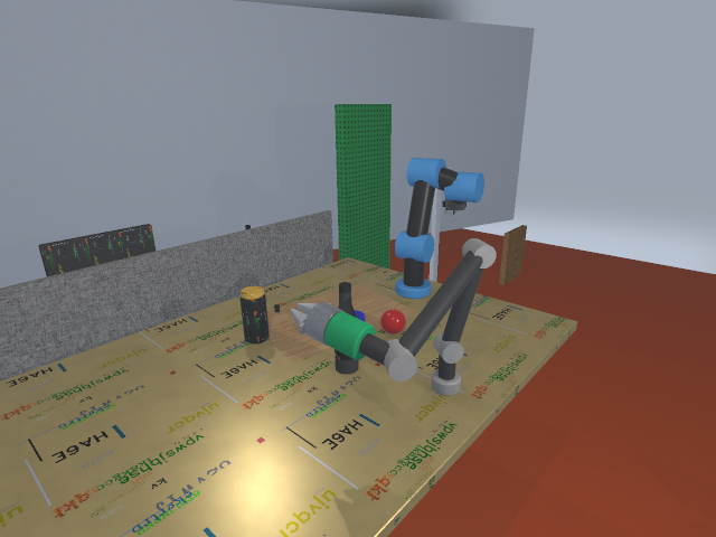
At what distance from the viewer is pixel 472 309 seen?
145.5 centimetres

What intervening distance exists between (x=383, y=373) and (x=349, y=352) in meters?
0.349

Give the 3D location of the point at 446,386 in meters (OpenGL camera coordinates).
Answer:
(0.203, -0.269, -1.008)

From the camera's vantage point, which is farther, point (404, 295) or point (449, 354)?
point (404, 295)

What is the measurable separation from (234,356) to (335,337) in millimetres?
506

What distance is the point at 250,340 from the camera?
1249mm

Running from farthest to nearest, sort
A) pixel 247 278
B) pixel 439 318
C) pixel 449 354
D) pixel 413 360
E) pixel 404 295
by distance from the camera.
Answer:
pixel 247 278 → pixel 404 295 → pixel 449 354 → pixel 439 318 → pixel 413 360

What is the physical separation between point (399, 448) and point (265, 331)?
0.549 metres

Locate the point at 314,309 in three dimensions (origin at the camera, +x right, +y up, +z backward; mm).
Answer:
(-81, -77, -835)

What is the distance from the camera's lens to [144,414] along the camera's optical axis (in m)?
0.973

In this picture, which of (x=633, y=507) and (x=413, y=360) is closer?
(x=413, y=360)

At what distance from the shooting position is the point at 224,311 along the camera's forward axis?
4.803 feet

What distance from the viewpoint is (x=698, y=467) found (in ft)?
6.664

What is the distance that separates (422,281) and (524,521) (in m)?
1.089

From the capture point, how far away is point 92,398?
102.8 cm

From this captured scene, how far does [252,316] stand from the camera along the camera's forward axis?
1.221 m

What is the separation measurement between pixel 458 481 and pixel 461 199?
4.199 ft

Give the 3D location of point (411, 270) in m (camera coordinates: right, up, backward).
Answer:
(0.184, -0.006, -1.534)

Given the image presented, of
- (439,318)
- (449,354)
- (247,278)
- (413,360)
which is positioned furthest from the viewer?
(247,278)

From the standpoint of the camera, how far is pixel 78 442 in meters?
0.893

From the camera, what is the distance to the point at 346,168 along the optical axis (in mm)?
2794

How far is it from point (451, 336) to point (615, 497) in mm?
1506
